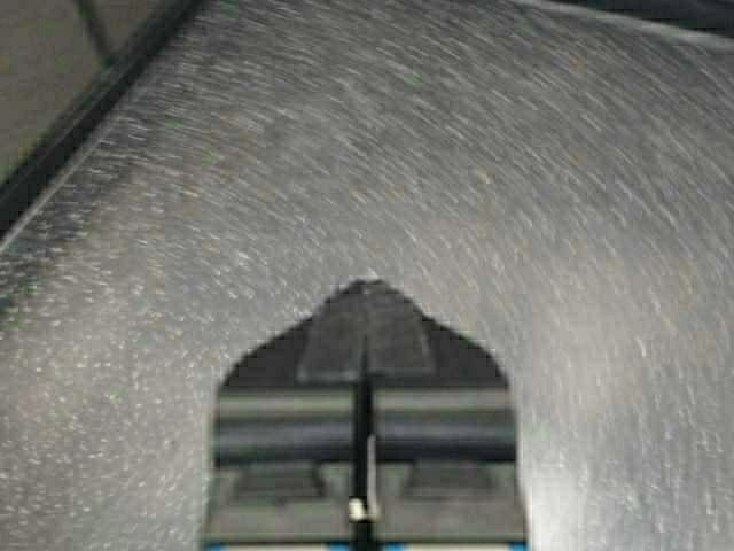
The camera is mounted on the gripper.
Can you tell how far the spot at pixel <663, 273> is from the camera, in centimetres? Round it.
about 141 centimetres
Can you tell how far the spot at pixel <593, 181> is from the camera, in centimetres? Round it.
about 154 centimetres
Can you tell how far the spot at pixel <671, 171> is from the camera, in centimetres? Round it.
about 155 centimetres
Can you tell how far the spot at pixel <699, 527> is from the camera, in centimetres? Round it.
about 115 centimetres
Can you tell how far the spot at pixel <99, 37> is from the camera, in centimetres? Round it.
about 155 centimetres
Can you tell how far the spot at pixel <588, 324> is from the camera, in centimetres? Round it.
about 135 centimetres
